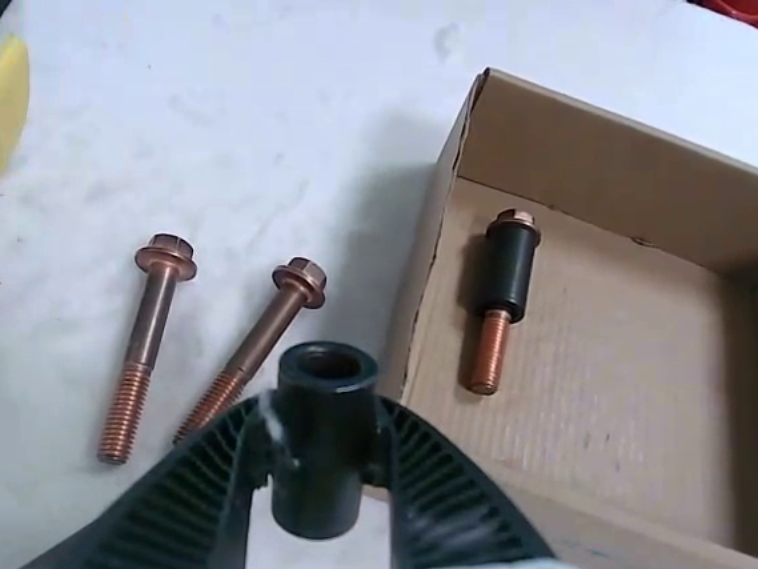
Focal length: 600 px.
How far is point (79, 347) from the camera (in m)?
0.209
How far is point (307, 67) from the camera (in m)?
0.312
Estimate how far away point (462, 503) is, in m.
0.097
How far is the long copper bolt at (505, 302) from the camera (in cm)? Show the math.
Real span ≈ 1.8 cm
Endpoints: (480, 300), (525, 305)
Apparent span = √((525 - 480)² + (305 - 300)²) = 45 px
Distance = focal length · real span / apparent span = 600 · 1.8 / 45 = 24.0 cm
